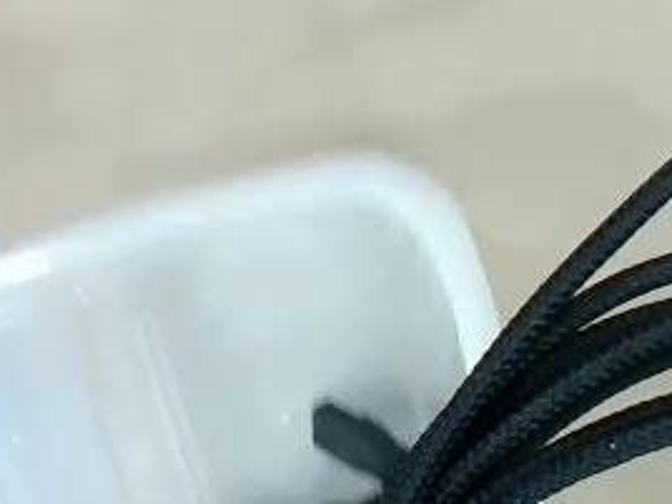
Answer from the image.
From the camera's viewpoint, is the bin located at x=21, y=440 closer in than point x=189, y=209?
No.
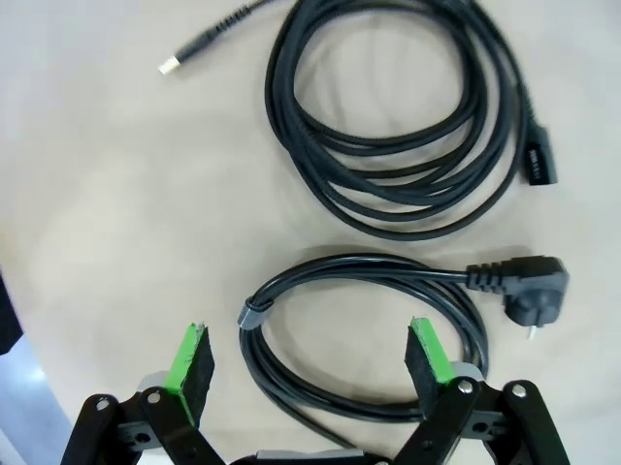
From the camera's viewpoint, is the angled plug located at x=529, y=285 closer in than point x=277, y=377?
Yes.
